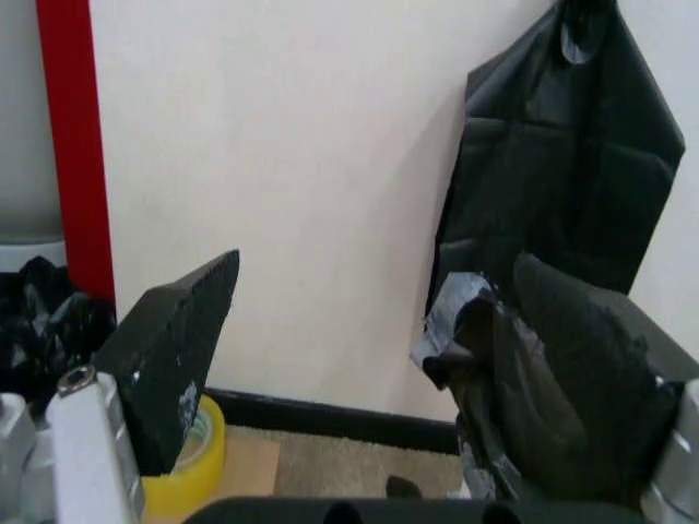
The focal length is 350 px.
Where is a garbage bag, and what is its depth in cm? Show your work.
Location: (571, 150)
Edges: (461, 143), (671, 185)
Size in pixels = √((671 − 461)² + (185 − 143)²) = 214 px
True size ≈ 27.4 cm
Depth = focal length × true size ÷ size in pixels = 350 × 27.4 ÷ 214 = 44.8 cm
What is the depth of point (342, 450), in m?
0.625
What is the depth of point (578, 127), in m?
0.459
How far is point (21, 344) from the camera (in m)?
0.591
